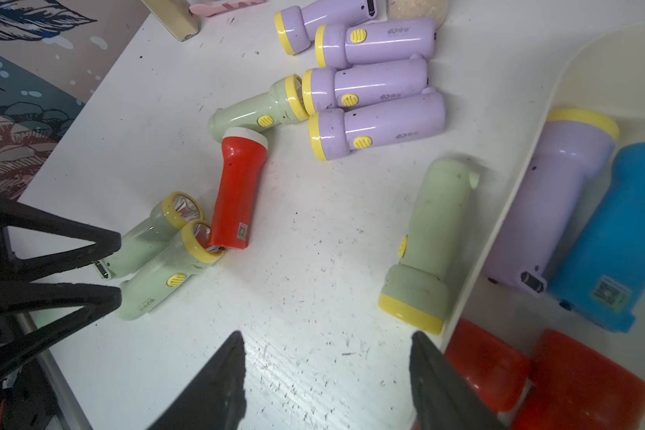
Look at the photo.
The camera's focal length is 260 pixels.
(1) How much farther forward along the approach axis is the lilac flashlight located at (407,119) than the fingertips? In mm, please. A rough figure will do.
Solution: Still 168 mm.
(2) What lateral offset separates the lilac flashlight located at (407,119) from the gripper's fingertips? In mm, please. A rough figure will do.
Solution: About 68 mm to the right.
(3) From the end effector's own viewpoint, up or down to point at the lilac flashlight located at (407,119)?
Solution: Move up in the image.
